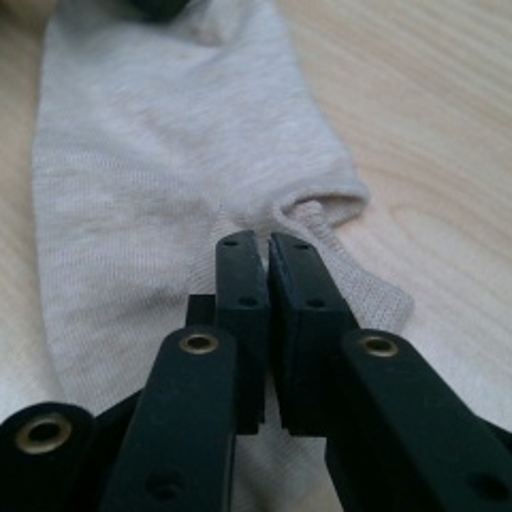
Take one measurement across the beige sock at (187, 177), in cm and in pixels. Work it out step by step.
True size ≈ 7.7 cm
Endpoints: (36, 219), (335, 137)
Size in pixels = √((335 − 36)² + (219 − 137)²) = 310 px
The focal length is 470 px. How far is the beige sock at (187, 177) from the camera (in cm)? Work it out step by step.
Depth = focal length × true size ÷ size in pixels = 470 × 7.7 ÷ 310 = 11.7 cm
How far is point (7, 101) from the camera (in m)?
0.147
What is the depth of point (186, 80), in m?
0.135
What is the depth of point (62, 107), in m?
0.136
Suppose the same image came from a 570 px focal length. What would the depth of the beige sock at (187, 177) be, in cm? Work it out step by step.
Depth = focal length × true size ÷ size in pixels = 570 × 7.7 ÷ 310 = 14.2 cm
